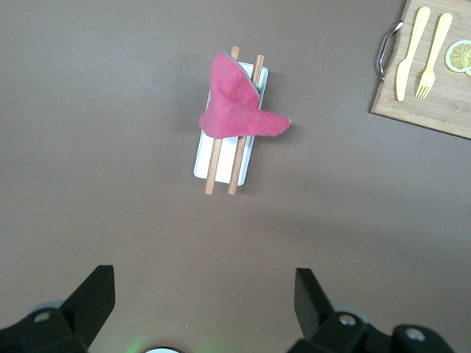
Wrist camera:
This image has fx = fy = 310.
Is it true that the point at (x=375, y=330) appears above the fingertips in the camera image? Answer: No.
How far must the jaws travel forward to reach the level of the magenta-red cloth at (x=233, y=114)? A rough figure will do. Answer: 33 cm.
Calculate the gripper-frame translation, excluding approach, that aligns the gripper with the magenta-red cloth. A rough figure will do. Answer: 2 cm to the right; 12 cm up.
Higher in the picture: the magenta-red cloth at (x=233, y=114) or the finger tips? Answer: The magenta-red cloth at (x=233, y=114).
